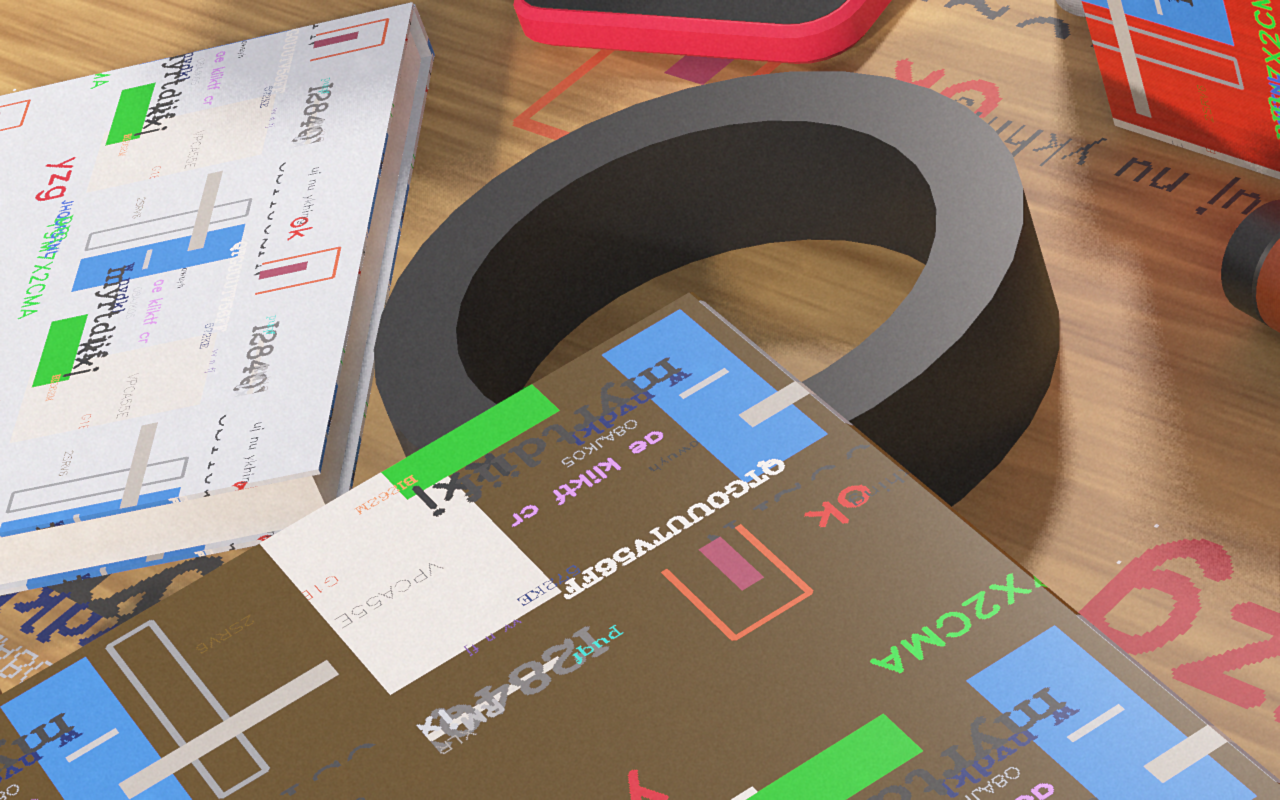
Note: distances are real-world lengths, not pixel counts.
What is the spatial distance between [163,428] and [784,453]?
16.0cm

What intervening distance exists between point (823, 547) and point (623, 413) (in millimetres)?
44

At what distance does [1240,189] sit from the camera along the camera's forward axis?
59.2cm

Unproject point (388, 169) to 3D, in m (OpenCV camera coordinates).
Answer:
(-0.044, -0.040, 0.662)

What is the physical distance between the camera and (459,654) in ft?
1.525

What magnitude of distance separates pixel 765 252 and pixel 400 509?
141 mm

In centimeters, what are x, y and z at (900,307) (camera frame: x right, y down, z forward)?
(3.8, -1.3, 55.3)

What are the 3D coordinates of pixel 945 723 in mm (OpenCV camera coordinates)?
(35, 37, 429)

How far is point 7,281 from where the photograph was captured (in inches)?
25.82

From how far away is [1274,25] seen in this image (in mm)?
567

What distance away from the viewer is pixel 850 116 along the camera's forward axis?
0.596 meters

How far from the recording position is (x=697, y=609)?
18.03 inches

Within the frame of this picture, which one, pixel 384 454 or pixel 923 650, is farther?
pixel 384 454

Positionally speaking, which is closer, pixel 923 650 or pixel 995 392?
pixel 923 650

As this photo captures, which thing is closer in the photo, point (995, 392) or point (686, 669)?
point (686, 669)

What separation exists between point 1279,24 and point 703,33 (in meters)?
0.129

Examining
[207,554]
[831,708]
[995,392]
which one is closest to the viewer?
[831,708]

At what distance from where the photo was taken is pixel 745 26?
0.659 metres

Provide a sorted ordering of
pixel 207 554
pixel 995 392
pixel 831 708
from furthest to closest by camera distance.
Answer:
pixel 207 554 > pixel 995 392 > pixel 831 708

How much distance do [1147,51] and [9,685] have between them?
0.666 ft

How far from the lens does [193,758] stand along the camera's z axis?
0.464 m

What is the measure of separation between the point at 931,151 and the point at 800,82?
3.5cm

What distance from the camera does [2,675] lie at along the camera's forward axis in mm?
589
